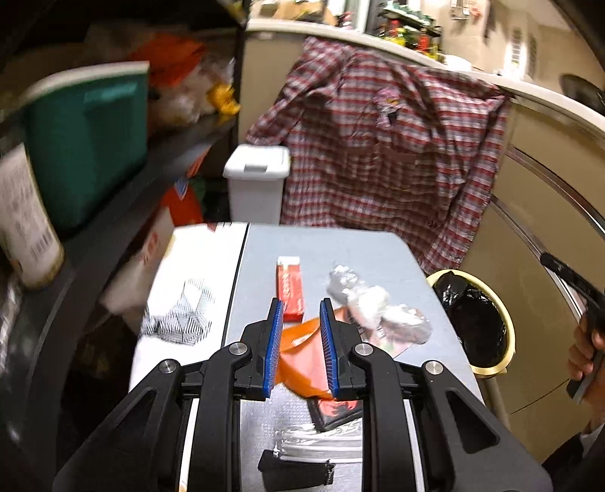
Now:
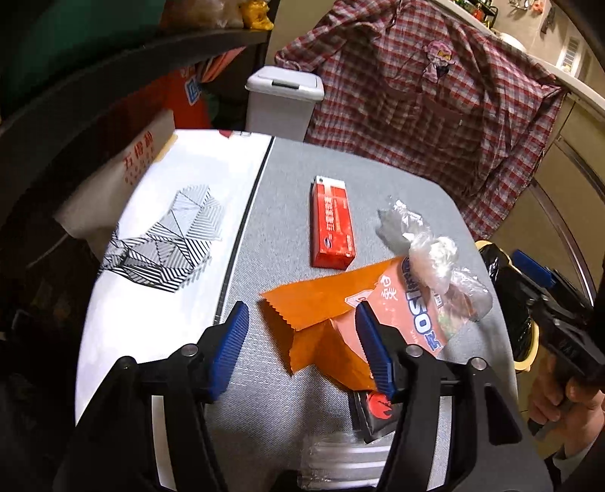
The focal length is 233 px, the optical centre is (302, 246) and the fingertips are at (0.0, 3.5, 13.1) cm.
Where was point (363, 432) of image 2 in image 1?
[318, 425]
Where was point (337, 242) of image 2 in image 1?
[291, 305]
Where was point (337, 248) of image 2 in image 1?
[291, 309]
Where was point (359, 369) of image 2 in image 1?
[310, 385]
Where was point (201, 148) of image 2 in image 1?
[195, 243]
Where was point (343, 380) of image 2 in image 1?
[300, 391]
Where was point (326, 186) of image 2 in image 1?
[284, 266]
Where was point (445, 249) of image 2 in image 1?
[373, 297]
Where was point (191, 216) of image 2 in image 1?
[197, 298]
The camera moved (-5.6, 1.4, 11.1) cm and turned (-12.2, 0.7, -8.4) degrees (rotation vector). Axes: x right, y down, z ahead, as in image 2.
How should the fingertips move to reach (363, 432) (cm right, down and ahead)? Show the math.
Same point in image 1: (318, 425)
Lens distortion: significant, but it mostly cancels in the depth
With the camera's turn undone = (318, 425) rotated by (12.2, -0.7, 8.4) degrees = (294, 357)
Shift in y = 357 - 432 = -75 px
Pixels from centre = 357 - 246 = 111 px
Depth = (focal length × move down - pixels from centre × move ahead) / shift = (233 × 1.4 - 111 × 11.1) / (-75) = (326.2 - 1232.1) / (-75) = -905.9 / (-75) = 12.1 cm
Right of the camera ≈ 4.3 cm
Down from the camera ≈ 13.1 cm
Offset = (right, down, depth) - fingertips = (4.3, 13.1, 12.1) - (0.0, 3.5, 13.1) = (4.3, 9.6, -1.0) cm
Is that point where the fingertips would close? no
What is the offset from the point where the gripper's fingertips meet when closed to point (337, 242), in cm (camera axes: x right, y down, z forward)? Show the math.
Same point in image 1: (291, 305)
Lens distortion: small
With the camera's turn undone = (291, 305) rotated by (12.2, -0.7, 8.4) degrees = (284, 252)
Shift in x = 284 - 337 = -53 px
Pixels from centre = 284 - 302 = -18 px
Depth = (focal length × move right - pixels from centre × move ahead) / shift = (233 × (-5.6) - (-18) × 11.1) / (-53) = (-1304.8 - (-199.8)) / (-53) = -1105 / (-53) = 20.8 cm
Right of the camera = (x - centre x) × depth / focal length = (337 - 302) × 20.8 / 233 = 3.1 cm
Down from the camera = (y - centre y) × depth / focal length = (242 - 246) × 20.8 / 233 = -0.4 cm
Offset = (right, down, depth) - fingertips = (3.1, -0.4, 20.8) - (0.0, 3.5, 13.1) = (3.1, -3.9, 7.7) cm
Is that point where the fingertips would close? no
